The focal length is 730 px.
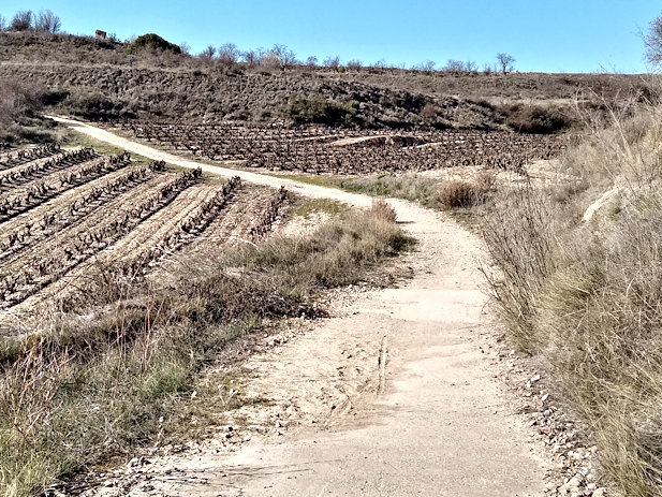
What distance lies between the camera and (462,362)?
7.01 metres

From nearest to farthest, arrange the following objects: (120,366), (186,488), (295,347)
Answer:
(186,488)
(120,366)
(295,347)

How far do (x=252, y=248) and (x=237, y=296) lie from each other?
397cm

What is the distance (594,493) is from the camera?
396 centimetres

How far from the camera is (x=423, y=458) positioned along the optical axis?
4605 mm

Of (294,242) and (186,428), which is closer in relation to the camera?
(186,428)

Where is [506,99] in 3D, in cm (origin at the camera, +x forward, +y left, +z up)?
(7050, -1651, 1414)

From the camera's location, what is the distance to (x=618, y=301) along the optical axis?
17.8 feet

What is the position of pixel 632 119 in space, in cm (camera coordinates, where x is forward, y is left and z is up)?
(1154, -458, 197)

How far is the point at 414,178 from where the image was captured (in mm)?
24413

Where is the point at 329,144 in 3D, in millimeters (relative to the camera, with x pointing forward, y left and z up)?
(39786, 108, 5673)

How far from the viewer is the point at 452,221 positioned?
1769cm

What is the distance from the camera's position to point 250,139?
4110 centimetres

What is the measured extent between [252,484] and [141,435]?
1266mm

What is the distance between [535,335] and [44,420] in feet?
13.4

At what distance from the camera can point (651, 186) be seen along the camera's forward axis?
7974 millimetres

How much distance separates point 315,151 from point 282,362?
97.2ft

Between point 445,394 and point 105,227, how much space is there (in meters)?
13.2

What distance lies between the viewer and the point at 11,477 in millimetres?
4191

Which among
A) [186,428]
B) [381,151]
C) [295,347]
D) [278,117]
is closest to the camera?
[186,428]

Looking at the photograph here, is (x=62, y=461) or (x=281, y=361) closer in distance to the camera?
(x=62, y=461)

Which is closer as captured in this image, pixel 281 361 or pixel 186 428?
pixel 186 428

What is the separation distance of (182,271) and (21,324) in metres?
3.45
